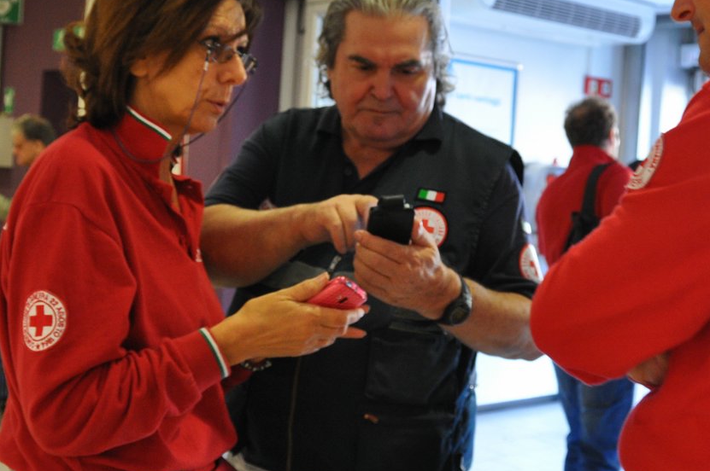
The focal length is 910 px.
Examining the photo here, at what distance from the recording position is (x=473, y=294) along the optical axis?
1548mm

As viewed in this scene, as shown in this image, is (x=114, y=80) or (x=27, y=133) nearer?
(x=114, y=80)

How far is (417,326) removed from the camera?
1625mm

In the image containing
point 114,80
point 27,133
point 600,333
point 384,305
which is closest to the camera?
point 600,333

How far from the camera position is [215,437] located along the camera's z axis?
1444mm

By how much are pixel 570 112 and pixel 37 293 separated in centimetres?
321

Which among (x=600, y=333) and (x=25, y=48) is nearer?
(x=600, y=333)

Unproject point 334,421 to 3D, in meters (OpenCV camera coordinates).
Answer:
(-0.03, 0.33, 1.64)

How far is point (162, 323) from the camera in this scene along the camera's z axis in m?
1.34

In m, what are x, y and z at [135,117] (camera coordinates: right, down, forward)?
(-0.33, -0.18, 1.39)

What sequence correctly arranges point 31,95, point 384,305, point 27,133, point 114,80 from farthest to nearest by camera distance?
point 31,95 → point 27,133 → point 384,305 → point 114,80

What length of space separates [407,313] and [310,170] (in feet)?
1.25

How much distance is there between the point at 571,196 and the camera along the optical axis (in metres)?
3.97

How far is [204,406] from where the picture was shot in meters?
1.43

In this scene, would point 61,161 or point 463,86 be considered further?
point 463,86

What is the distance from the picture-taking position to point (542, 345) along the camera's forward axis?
3.66 feet

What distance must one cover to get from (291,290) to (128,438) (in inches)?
12.1

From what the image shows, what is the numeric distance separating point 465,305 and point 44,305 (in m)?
0.65

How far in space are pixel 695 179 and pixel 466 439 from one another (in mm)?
847

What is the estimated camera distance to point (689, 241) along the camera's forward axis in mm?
1009

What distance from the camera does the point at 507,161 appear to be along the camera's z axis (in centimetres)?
174

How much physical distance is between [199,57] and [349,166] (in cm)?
49

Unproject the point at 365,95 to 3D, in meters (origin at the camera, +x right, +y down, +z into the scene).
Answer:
(0.02, -0.26, 1.71)
